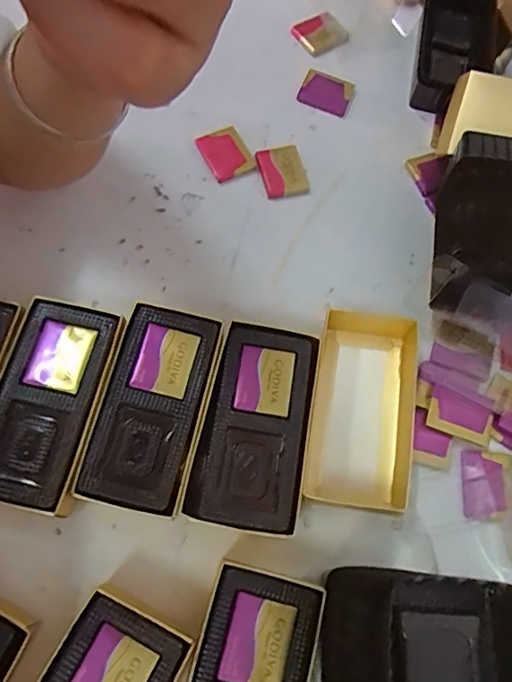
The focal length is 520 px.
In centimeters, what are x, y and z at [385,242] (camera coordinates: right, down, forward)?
(9.4, -7.1, 38.0)

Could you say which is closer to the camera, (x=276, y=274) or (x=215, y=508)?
(x=215, y=508)

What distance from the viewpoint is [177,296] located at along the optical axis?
35.0 centimetres

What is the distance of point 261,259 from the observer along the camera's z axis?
36.5 cm

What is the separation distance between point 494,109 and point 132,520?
1.144ft

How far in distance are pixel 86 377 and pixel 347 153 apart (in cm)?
26.2

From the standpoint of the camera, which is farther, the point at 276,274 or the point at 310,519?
the point at 276,274

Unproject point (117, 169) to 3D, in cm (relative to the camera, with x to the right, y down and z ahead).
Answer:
(-10.0, -12.4, 37.8)

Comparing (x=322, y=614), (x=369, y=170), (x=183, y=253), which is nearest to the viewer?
(x=322, y=614)

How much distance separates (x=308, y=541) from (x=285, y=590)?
0.142 feet

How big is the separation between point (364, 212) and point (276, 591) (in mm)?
265

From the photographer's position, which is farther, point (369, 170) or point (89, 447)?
point (369, 170)

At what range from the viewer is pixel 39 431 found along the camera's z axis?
283mm

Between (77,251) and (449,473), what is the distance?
0.28 meters

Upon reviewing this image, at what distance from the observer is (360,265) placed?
1.217 ft

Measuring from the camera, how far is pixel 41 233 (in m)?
0.35

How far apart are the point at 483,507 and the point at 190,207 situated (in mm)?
276

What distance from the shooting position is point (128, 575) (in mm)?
287

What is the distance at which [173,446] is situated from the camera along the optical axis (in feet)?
0.94

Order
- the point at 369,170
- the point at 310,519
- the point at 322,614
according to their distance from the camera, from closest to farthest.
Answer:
the point at 322,614 → the point at 310,519 → the point at 369,170

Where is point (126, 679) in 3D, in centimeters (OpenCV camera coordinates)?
(-6.1, 15.9, 24.5)

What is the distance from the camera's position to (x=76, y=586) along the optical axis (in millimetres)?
283

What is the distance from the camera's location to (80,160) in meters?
0.29
